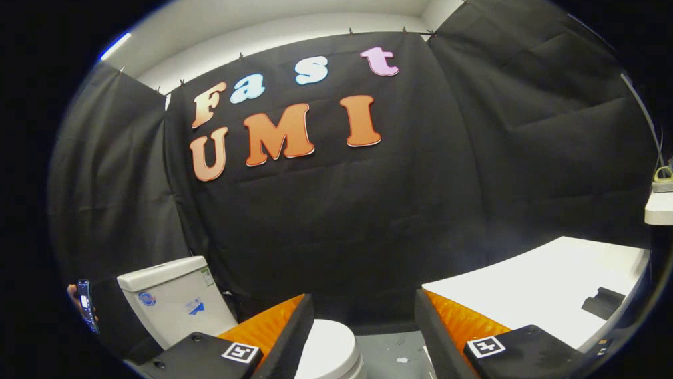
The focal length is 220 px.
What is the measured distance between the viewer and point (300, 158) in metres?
1.194

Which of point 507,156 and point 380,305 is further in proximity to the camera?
point 380,305

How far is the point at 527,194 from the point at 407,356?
1.325m

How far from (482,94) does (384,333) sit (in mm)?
1900

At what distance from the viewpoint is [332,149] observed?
1.165 meters

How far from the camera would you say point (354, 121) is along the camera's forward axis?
113.7cm

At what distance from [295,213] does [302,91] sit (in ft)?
2.739

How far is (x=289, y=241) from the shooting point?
122.1cm

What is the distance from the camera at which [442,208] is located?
1071 mm

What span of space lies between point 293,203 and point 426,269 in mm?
893

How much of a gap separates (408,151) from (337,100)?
0.526m

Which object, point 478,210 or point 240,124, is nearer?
point 478,210

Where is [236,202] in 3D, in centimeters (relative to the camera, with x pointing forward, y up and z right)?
(126.7, -8.2, -64.1)

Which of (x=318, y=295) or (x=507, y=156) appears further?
(x=318, y=295)

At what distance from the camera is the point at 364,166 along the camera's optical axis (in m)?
1.141

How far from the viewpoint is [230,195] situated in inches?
50.07

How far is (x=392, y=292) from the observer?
112.7 cm

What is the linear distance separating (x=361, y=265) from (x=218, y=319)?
0.847m

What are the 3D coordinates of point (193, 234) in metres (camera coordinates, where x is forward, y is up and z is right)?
(1.305, -0.349, -1.078)

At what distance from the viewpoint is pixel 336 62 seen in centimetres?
113.8

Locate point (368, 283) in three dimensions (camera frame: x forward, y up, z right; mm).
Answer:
(1150, -638, 176)
